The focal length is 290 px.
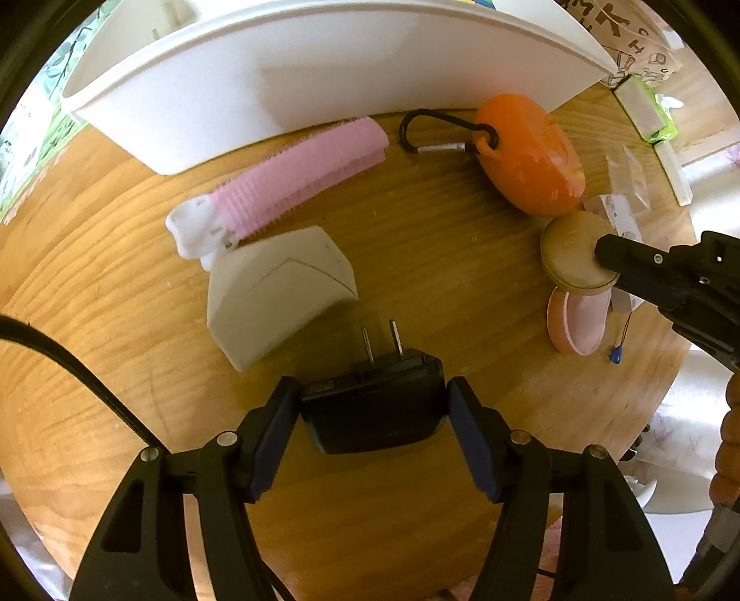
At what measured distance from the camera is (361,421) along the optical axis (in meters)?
0.100

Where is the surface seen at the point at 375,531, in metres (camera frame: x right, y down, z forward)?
(0.003, 0.122, 0.121)

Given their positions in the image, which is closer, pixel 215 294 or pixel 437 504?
pixel 215 294

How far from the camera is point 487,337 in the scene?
136mm

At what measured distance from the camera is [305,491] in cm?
11.7

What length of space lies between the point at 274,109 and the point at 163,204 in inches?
2.97

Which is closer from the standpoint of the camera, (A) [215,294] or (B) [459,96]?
(A) [215,294]

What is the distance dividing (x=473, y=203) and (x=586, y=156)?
15.5 centimetres

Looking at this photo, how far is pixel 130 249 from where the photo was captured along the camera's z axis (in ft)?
0.355

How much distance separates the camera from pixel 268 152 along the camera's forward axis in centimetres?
12.3

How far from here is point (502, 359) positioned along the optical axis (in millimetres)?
137

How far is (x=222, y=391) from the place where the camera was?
114mm

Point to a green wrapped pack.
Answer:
(648,110)

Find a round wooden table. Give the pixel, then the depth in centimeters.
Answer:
(462, 277), 13.6 centimeters

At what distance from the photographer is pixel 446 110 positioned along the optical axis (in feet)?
0.462

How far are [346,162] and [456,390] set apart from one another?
0.339ft

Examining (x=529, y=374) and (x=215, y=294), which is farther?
(x=529, y=374)

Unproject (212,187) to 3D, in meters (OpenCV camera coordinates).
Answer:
(-0.080, -0.061, 0.118)
